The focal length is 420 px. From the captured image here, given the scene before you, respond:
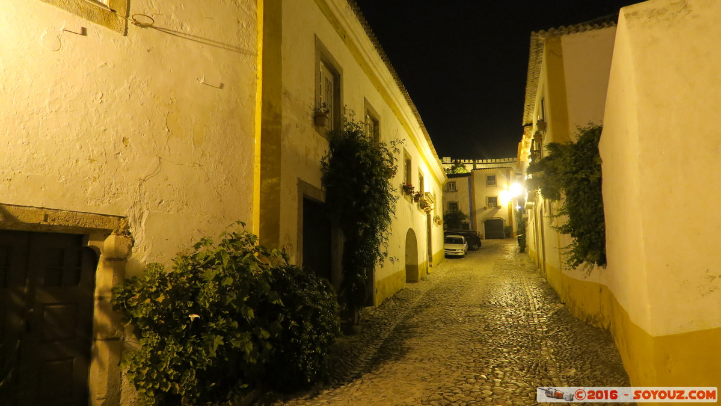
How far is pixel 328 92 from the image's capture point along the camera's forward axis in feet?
26.8

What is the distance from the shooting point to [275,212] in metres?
5.66

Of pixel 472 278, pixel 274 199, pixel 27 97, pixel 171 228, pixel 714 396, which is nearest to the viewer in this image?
pixel 714 396

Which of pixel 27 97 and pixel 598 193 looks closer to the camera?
pixel 27 97

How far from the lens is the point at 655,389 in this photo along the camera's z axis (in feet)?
10.3

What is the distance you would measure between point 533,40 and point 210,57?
7.95m

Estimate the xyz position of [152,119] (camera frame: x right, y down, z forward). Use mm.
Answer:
(-2198, -883, 4488)

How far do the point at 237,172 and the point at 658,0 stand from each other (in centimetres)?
451

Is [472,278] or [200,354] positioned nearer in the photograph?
[200,354]

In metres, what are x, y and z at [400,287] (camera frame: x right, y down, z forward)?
(1.13, 2.41, 12.14)

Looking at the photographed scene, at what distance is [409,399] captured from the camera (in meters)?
4.44

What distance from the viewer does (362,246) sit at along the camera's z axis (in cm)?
769

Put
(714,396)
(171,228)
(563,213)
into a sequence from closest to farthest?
1. (714,396)
2. (171,228)
3. (563,213)

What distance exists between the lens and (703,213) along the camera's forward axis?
10.2 ft

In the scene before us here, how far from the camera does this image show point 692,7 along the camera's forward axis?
325 centimetres

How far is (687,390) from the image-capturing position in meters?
3.03

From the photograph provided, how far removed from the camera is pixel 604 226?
6.12m

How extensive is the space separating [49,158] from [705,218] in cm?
531

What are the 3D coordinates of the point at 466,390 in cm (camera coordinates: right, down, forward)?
(117, 206, 469)

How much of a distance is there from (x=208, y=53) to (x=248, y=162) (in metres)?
1.38

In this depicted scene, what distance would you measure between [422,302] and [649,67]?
27.2ft

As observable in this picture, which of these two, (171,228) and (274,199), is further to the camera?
(274,199)

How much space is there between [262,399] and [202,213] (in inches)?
84.3
